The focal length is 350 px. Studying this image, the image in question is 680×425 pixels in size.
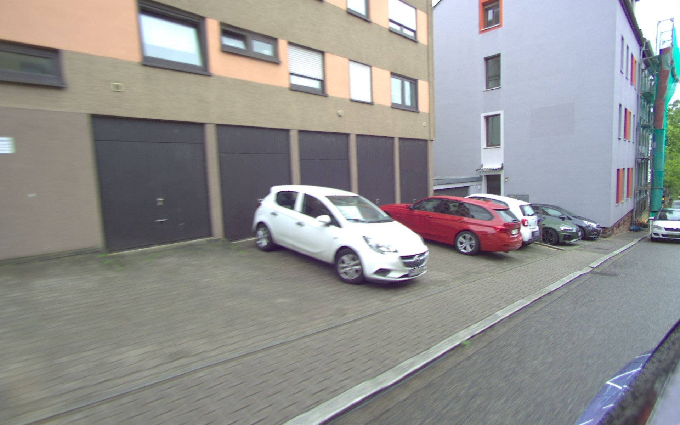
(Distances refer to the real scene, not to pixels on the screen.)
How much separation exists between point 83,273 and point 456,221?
8.45 metres

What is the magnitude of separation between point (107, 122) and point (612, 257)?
1369cm

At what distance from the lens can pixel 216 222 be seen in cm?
838

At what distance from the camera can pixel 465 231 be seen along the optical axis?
953cm

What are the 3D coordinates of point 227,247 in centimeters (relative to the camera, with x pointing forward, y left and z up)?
(768, 236, -82)

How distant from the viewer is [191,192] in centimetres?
803

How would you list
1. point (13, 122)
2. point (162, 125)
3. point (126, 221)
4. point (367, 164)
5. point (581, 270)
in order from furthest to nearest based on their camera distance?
point (367, 164), point (581, 270), point (162, 125), point (126, 221), point (13, 122)

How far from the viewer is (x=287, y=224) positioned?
7.14 metres

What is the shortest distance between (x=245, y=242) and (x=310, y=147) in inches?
137

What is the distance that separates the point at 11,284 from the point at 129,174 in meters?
2.79

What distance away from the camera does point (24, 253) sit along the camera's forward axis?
5977 millimetres

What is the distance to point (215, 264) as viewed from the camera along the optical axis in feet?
21.3

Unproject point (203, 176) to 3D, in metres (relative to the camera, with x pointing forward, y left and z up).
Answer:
(8.21, 3.09, 0.71)

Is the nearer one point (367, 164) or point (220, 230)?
point (220, 230)

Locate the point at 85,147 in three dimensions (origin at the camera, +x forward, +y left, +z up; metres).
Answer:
(6.53, 4.64, 1.09)

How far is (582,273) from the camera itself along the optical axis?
793cm

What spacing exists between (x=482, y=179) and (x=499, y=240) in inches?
508

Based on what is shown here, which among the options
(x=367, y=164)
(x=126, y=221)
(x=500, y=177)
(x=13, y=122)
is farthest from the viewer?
(x=500, y=177)

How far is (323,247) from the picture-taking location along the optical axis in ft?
21.2

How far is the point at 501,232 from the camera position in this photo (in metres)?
8.96

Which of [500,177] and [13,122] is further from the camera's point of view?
[500,177]

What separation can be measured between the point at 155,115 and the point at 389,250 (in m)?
5.54

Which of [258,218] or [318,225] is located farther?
[258,218]
